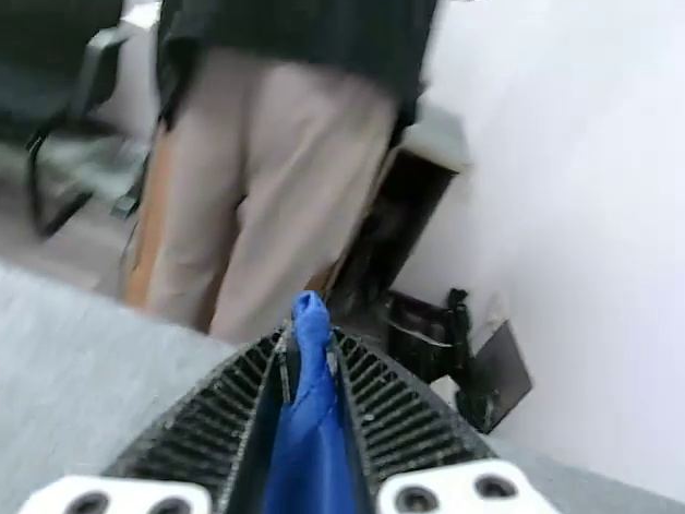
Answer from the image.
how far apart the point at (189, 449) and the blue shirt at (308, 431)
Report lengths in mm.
38 millimetres
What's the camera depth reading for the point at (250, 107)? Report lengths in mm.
593 millimetres
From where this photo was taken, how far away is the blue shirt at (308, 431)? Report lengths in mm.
117 millimetres
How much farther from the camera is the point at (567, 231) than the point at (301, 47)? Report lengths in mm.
549 millimetres
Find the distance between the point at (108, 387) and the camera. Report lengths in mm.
480 millimetres
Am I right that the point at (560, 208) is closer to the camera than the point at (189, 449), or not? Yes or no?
No
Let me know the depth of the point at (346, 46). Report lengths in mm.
533 millimetres
